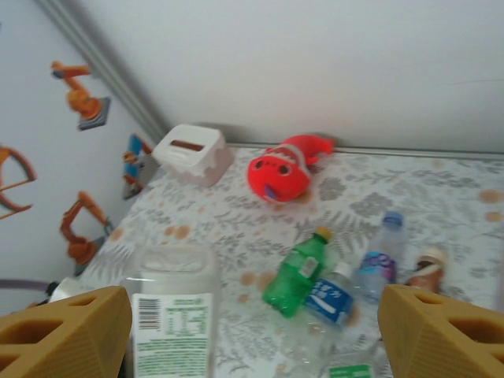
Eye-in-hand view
Input: Which direction, right or left, must x grow across the image so that the barcode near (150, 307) gets a smaller x than the green bottle near (286, 293)?
Output: Right.
Input: Is the sign of range_to(the barcode) minus range_to(the green bottle near (286, 293)) negative or positive?
Output: Negative.
Input: After turning this image 90 degrees to the left, is the barcode in the bottom or top half?
Output: Bottom.
Input: Pulled directly away from the camera, would the green bottle near (286, 293) lead the way ahead of the barcode?
Output: Yes.
